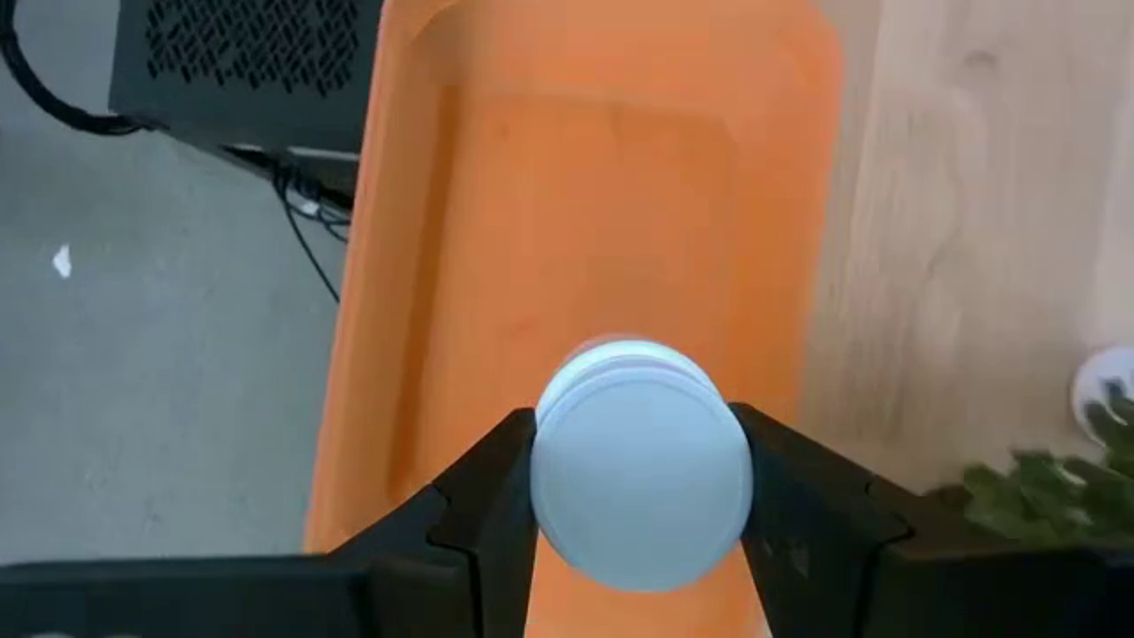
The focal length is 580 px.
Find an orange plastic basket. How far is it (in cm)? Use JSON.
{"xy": [599, 132], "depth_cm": 21.8}
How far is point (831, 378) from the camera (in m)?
0.217
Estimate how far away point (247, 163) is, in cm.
64.0
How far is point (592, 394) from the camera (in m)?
0.091
